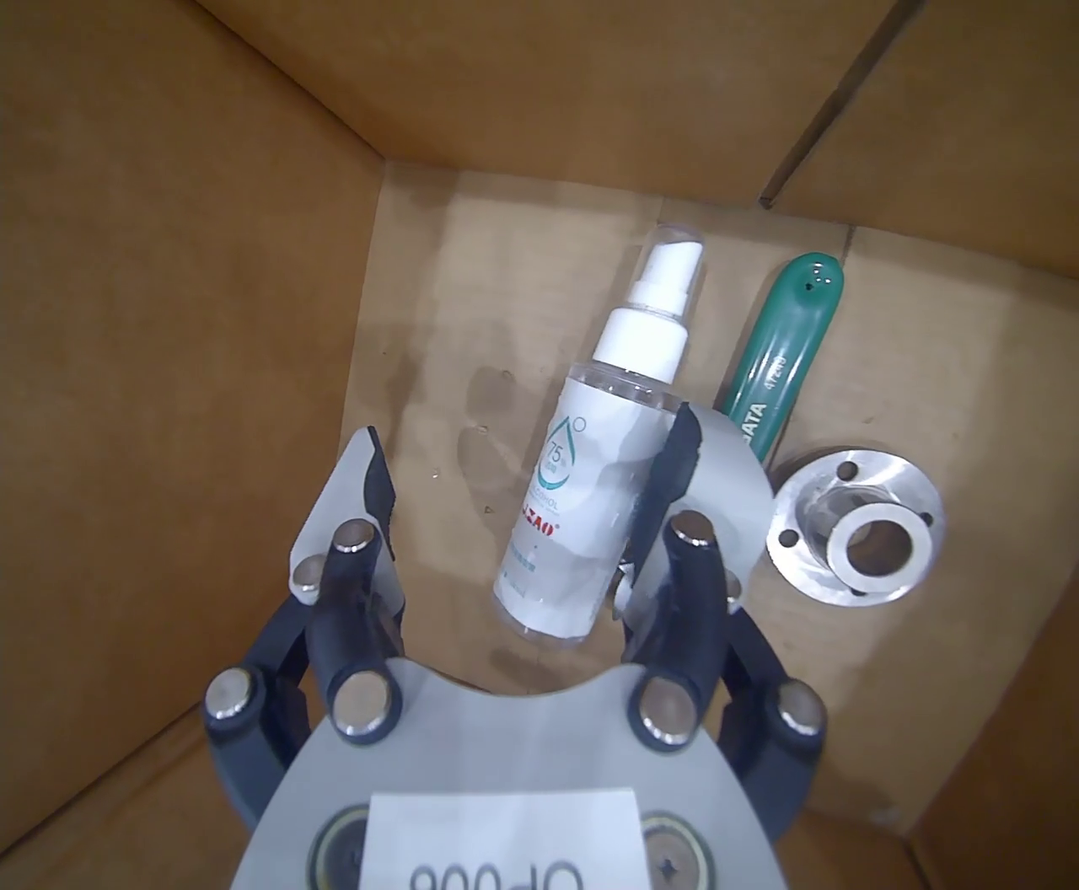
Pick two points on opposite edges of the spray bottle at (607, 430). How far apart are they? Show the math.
Actual size ≈ 14.3 cm
Edges: (528, 637), (685, 229)
Size in the image = sqrt((685 - 528)^2 + (637 - 229)^2) = 437 px
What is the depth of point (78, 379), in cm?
9.5
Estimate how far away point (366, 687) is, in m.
0.057
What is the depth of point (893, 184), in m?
0.100
